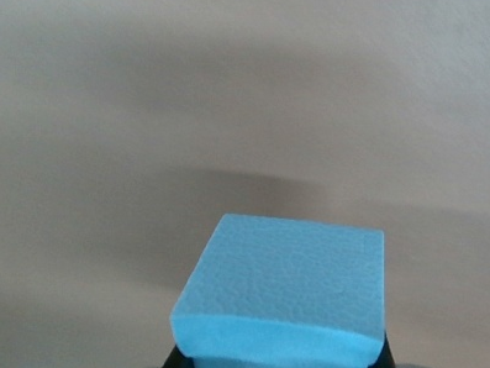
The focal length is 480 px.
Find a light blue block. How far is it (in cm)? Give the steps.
Pixel: (279, 313)
Edges: (174, 337), (383, 337)
Size in the image = 383 - 174 = 209 px
Physical size: about 5.6 cm
Depth = focal length * physical size / size in the image = 480 * 5.6 / 209 = 12.9 cm
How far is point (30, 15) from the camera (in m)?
0.242
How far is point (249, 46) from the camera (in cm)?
23.9
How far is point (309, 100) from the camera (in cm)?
24.4
